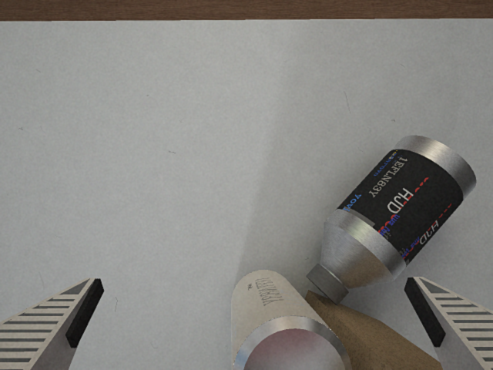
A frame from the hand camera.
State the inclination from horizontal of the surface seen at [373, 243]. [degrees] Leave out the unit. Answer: 11
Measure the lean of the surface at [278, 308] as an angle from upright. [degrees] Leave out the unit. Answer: 0
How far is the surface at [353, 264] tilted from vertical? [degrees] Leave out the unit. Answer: 54
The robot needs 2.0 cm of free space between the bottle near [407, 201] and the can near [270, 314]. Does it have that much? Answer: no
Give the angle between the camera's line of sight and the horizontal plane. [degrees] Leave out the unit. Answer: 84
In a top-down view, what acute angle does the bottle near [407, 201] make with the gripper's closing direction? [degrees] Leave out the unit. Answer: 46
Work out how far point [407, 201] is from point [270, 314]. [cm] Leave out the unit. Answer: 12.9
